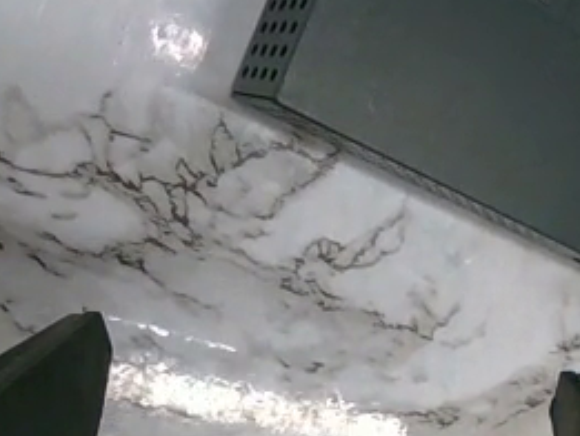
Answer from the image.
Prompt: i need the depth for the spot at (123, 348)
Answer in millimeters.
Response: approximately 192 millimetres

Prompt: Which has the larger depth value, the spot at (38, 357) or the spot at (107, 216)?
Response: the spot at (107, 216)

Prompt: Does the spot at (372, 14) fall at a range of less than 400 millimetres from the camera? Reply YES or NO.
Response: YES

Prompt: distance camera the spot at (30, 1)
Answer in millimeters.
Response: approximately 173 millimetres

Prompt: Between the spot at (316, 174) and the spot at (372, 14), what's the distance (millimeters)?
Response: approximately 44 millimetres

